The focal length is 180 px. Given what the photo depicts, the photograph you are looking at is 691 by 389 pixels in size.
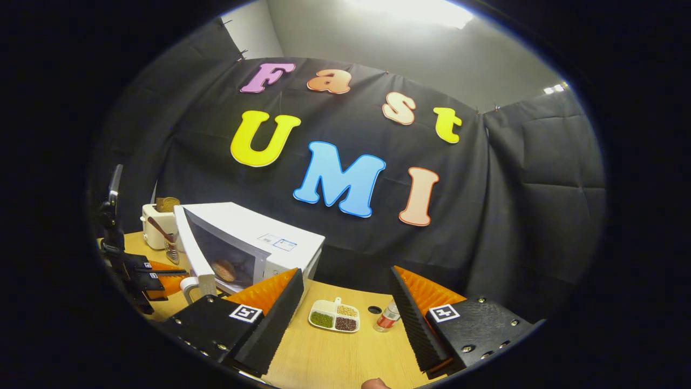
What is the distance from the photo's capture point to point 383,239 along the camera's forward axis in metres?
0.726

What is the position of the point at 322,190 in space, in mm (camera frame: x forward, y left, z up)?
(728, 98, 38)

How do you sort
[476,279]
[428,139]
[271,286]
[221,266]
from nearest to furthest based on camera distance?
[271,286] → [221,266] → [476,279] → [428,139]

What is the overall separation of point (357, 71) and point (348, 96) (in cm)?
27.5

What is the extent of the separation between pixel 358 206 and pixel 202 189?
823 millimetres

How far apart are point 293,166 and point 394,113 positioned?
22.65 inches

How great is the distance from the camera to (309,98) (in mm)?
732

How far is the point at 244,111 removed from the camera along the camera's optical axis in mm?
702

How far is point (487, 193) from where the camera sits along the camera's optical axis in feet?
2.166

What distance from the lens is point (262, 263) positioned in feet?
1.003

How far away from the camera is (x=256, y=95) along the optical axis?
2.330 ft

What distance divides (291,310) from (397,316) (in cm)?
42.5

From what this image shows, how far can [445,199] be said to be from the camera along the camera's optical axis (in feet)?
2.396

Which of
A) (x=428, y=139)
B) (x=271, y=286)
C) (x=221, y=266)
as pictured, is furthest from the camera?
(x=428, y=139)

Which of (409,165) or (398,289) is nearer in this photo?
(398,289)

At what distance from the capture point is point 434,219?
2.387 feet

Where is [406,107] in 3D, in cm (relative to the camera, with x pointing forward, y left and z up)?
(75.7, -32.4, 54.7)

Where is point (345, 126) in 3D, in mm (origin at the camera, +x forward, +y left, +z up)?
(736, 2, 379)

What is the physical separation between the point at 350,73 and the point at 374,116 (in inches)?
15.34

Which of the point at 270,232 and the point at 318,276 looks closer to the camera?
the point at 270,232

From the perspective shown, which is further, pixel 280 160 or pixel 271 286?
pixel 280 160

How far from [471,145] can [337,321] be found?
1100 millimetres

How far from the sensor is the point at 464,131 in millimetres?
748
